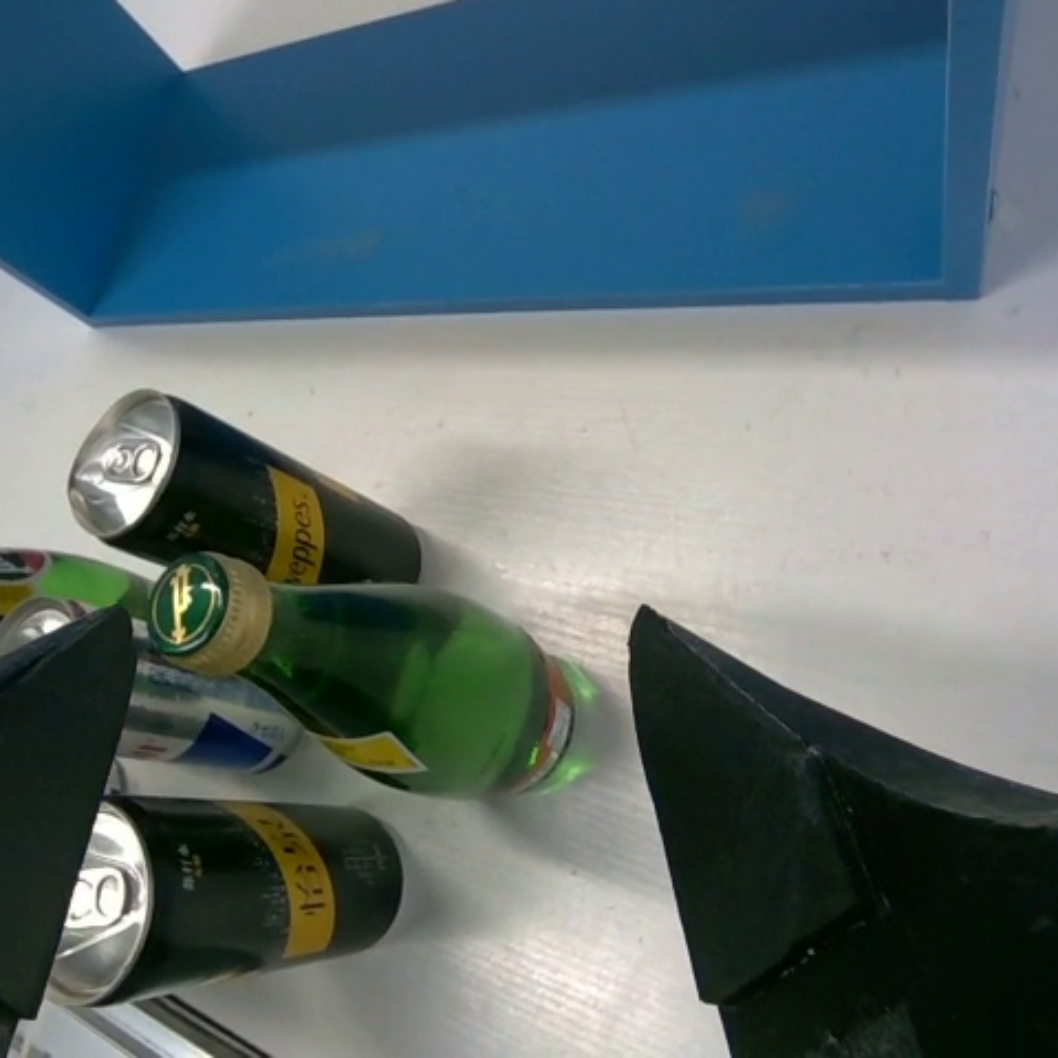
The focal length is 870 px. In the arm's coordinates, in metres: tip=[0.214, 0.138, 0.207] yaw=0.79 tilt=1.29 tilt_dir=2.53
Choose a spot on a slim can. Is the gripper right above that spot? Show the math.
Slim can: at (197, 891)
Going straight down, the gripper lands at: (688, 754)
Error right in the picture ≈ -0.106 m
Error up in the picture ≈ -0.045 m
Picture right, in the arm's axes = (cos(yaw), sin(yaw)) = (cos(0.79), sin(0.79)) = (0.704, 0.710)
Picture up, in the arm's axes = (-sin(yaw), cos(yaw)) = (-0.710, 0.704)
Move = error right × picture right + error up × picture up = -0.106 × (0.704, 0.710) + (-0.045) × (-0.710, 0.704) = (-0.043, -0.107) m
New position = tip + move = (0.214, 0.138) + (-0.043, -0.107) = (0.171, 0.031) m
Length of the move = √((-0.043)² + (-0.107)²) = 0.115 m
Lined up (within 0.02 m)? 0.115 ≥ 0.02, so no
